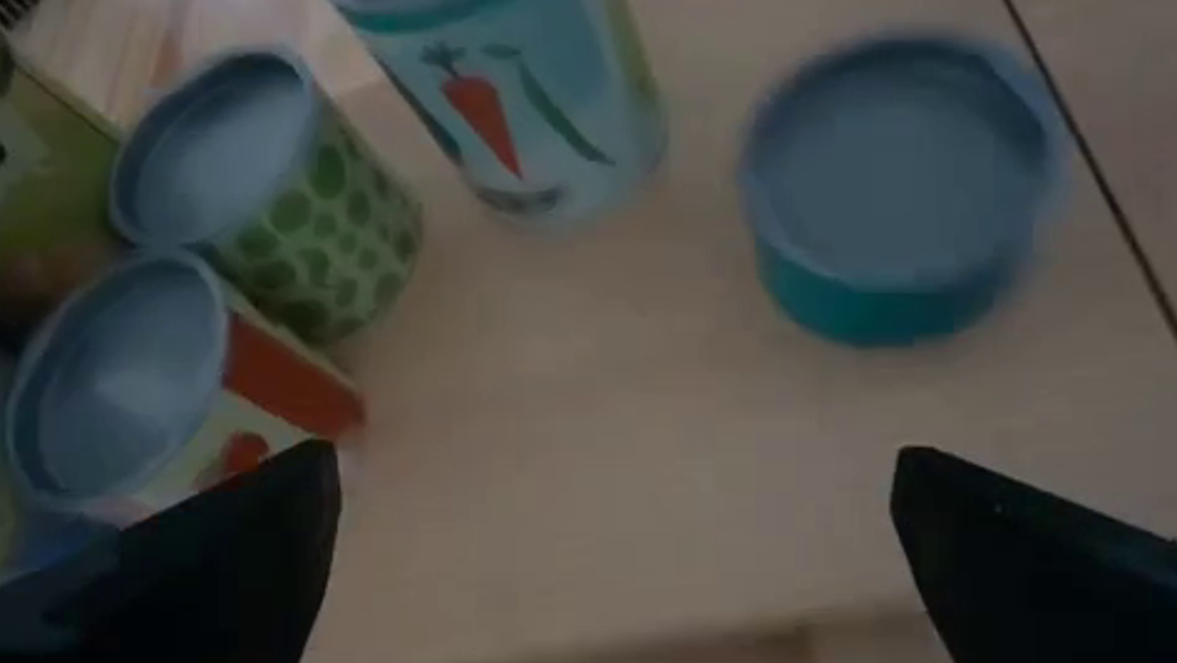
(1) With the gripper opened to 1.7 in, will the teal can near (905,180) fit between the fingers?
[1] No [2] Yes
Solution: [1] No
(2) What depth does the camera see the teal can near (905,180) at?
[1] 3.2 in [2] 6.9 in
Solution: [2] 6.9 in
